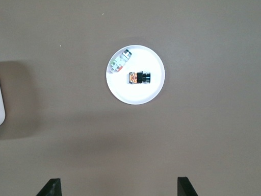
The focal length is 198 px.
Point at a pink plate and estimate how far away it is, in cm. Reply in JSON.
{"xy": [136, 96], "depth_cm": 64.4}
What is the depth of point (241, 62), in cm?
62.4
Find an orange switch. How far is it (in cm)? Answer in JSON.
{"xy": [139, 78], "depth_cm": 61.7}
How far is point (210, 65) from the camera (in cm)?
62.7
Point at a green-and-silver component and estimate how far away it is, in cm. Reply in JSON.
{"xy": [120, 61], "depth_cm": 59.8}
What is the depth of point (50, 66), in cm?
63.6
